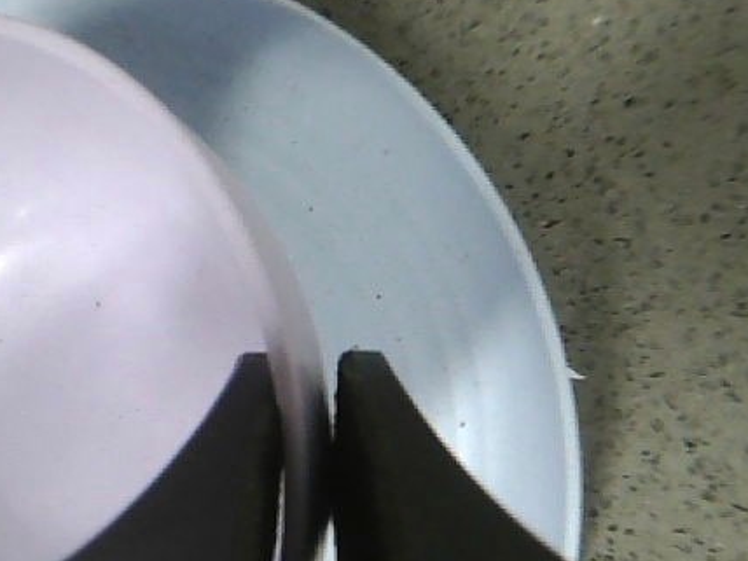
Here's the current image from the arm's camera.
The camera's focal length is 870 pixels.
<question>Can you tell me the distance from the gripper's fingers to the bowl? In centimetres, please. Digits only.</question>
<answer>8.1</answer>
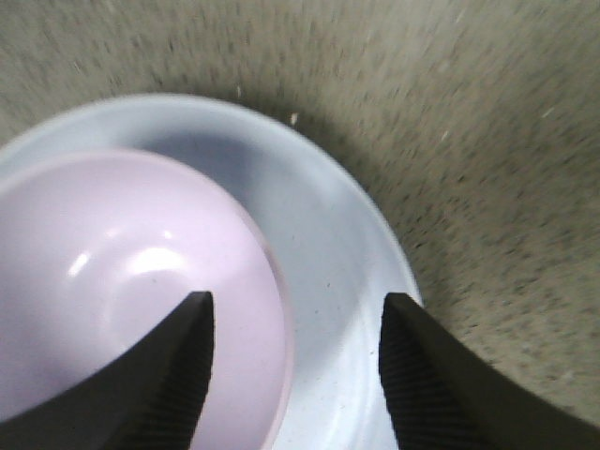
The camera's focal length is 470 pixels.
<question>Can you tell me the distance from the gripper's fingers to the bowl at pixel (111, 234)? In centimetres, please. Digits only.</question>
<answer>12.0</answer>
